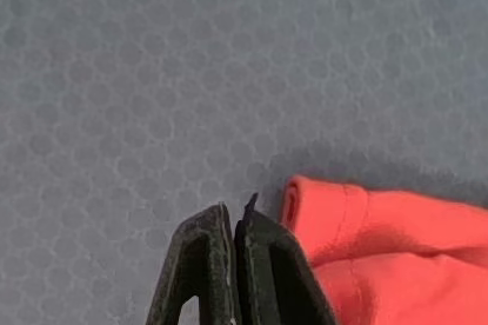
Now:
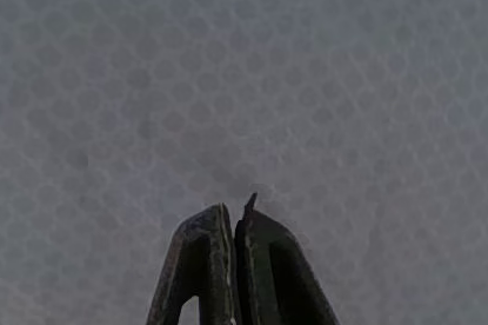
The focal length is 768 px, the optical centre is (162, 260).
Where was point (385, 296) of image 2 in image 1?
out of view
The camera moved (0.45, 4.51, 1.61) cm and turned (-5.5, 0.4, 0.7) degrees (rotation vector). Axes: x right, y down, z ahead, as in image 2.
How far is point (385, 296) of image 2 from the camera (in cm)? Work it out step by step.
In image 1: out of view, so can't triangulate
Estimated depth ≈ 26.0 cm
